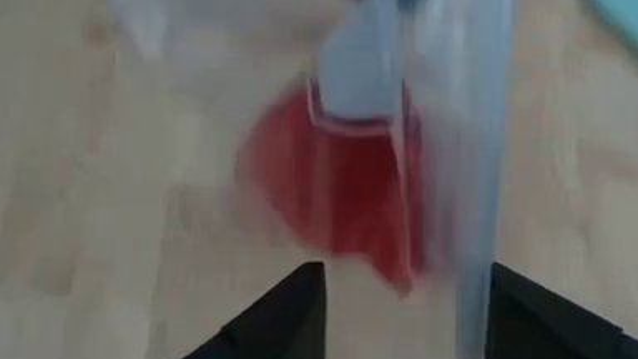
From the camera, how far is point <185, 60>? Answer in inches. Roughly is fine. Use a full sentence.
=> The z-distance from the camera to point <185, 60> is 14 in.
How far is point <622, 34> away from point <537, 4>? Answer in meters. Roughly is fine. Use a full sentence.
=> The direct distance between point <622, 34> and point <537, 4> works out to 0.07 m.
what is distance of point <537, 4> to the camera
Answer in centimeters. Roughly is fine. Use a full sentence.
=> Seen from the camera, point <537, 4> lies at a depth of 39 cm.
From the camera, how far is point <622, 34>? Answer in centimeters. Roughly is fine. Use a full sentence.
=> Looking through the camera, point <622, 34> is about 39 cm away.
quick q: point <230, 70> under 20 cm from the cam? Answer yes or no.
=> no
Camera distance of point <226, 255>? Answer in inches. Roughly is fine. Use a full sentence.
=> Point <226, 255> sits 12 in from the camera.
